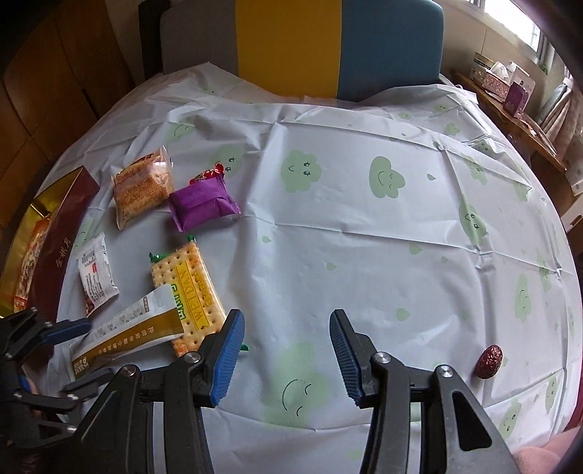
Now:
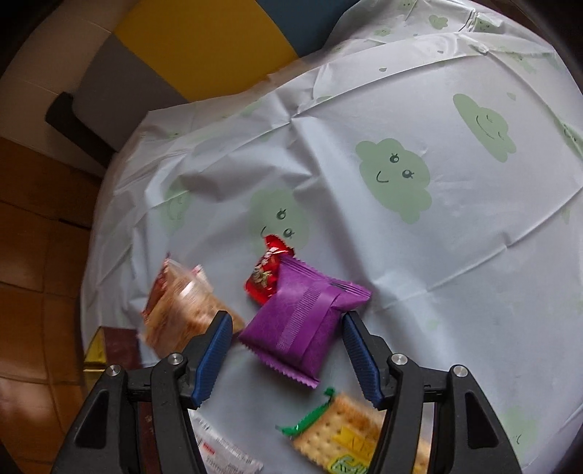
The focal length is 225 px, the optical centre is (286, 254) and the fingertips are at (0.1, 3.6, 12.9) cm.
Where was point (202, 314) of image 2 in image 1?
[158, 177]
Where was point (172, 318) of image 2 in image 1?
[141, 172]
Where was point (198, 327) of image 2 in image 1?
[151, 183]
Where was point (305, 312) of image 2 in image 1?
[203, 193]
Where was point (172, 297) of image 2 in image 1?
[150, 161]
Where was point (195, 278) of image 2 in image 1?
[168, 162]
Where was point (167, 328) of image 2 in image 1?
[134, 176]
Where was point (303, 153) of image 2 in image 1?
[264, 139]
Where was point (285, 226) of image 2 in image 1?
[229, 165]
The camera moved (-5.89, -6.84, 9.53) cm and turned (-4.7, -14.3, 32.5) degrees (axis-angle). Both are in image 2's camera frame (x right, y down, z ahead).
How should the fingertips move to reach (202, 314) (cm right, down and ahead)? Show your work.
Match in image 1: (158, 177)
Lens distortion: significant, but it mostly cancels in the depth
Corrected for the turn = (158, 177) rotated by (4.7, 14.3, -32.5) degrees = (197, 226)
Parallax in y = 226 − 314 = -88 px
Pixels from centre = 226 − 254 = -28 px
Depth = (focal length × move down − pixels from centre × move ahead) / parallax = (225 × (-6.84) − (-28) × 9.53) / (-88) = (-1539 − (-266.84)) / (-88) = -1272.16 / (-88) = 14.5 cm
Right of the camera ≈ -5.8 cm
Down from the camera ≈ 4.1 cm
Offset = (right, down, depth) − fingertips = (-5.8, 4.1, 14.5) − (0.1, 3.6, 12.9) = (-5.9, 0.5, 1.6) cm
Is that point where the fingertips would close? no
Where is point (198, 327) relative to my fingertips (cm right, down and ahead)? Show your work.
Match in image 1: (151, 183)
Lens distortion: significant, but it mostly cancels in the depth
Corrected for the turn = (151, 183) rotated by (4.7, 14.3, -32.5) degrees = (196, 234)
Parallax in y = 234 − 327 = -93 px
Pixels from centre = 234 − 254 = -20 px
Depth = (focal length × move down − pixels from centre × move ahead) / parallax = (225 × (-6.84) − (-20) × 9.53) / (-93) = (-1539 − (-190.6)) / (-93) = -1348.4 / (-93) = 14.5 cm
Right of the camera ≈ -6.3 cm
Down from the camera ≈ 5.2 cm
Offset = (right, down, depth) − fingertips = (-6.3, 5.2, 14.5) − (0.1, 3.6, 12.9) = (-6.4, 1.6, 1.6) cm
Is that point where the fingertips would close? no
